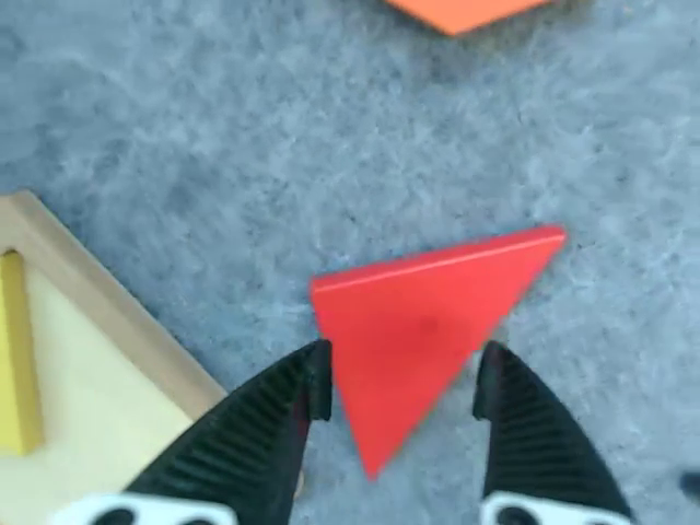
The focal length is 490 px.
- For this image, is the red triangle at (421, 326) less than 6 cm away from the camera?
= no
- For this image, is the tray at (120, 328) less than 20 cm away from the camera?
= yes
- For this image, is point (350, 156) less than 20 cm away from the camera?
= yes
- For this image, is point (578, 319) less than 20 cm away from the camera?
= yes
